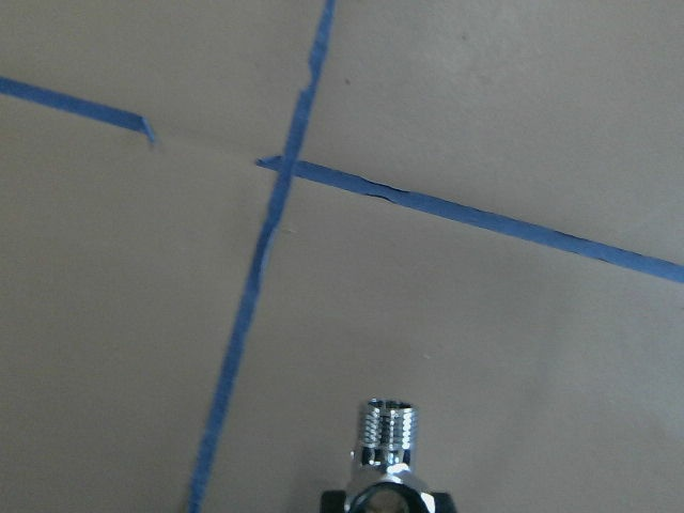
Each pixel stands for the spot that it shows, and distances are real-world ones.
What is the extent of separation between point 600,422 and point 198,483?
0.235m

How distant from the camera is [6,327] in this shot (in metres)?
0.294

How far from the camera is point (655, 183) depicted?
0.289 meters

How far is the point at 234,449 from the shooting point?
28.7cm

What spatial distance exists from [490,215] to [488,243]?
0.054 ft

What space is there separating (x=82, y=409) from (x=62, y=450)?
0.027m

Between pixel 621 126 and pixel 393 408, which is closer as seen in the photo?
pixel 393 408

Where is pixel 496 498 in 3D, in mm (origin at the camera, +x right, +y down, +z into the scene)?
(88, 140, 283)

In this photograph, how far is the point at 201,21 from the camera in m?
0.300

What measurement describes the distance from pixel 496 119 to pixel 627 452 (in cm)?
20.8

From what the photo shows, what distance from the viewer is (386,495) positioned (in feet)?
0.524

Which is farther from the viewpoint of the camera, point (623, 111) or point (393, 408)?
point (623, 111)

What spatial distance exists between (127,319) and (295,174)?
0.131 m

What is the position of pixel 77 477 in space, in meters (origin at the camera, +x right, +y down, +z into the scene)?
(-0.156, 0.130, 0.289)

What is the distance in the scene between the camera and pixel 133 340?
292 millimetres

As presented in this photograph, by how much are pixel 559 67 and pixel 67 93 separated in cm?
29.6

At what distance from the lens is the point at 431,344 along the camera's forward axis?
28.8 cm

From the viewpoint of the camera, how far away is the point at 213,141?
29.6cm

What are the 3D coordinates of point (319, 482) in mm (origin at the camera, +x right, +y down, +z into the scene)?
(-14, 131, 285)

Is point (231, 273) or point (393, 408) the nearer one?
point (393, 408)

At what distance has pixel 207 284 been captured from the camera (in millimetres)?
292
